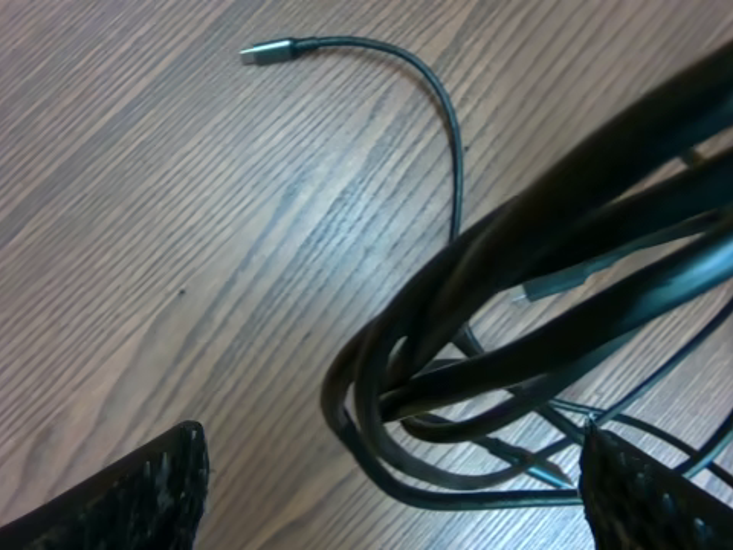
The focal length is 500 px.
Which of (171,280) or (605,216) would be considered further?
(171,280)

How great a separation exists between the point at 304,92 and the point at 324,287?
11.2 centimetres

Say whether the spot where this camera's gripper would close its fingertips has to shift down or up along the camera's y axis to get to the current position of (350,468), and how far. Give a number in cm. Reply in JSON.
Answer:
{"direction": "down", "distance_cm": 7.2}

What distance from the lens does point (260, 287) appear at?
10.89 inches

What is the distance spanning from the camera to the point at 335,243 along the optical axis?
0.919ft

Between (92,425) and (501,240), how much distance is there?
0.270 meters

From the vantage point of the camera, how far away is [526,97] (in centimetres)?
29.2

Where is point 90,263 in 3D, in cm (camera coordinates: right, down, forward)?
(-14.6, -0.6, 27.3)

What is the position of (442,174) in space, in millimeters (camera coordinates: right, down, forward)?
(44, -58, 286)

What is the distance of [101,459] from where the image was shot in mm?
266

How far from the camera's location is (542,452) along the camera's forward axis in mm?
278

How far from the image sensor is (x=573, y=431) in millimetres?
279

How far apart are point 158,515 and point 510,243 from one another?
0.068 meters

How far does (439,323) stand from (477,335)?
209mm

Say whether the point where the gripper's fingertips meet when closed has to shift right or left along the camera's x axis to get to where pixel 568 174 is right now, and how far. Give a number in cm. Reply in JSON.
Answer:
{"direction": "right", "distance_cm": 1.9}

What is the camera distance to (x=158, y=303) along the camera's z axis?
0.896 ft

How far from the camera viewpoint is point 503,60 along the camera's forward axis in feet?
0.959

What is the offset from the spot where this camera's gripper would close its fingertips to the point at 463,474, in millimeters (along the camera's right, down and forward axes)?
(49, 78, 179)

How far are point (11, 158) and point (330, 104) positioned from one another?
0.563 ft

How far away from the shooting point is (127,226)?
0.275 metres

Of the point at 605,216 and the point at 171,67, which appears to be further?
the point at 171,67

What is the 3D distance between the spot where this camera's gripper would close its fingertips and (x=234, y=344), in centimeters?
19.4

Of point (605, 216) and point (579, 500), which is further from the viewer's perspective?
point (579, 500)

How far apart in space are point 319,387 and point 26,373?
5.93 inches

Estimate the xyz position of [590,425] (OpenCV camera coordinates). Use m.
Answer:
(0.131, 0.088, 0.280)
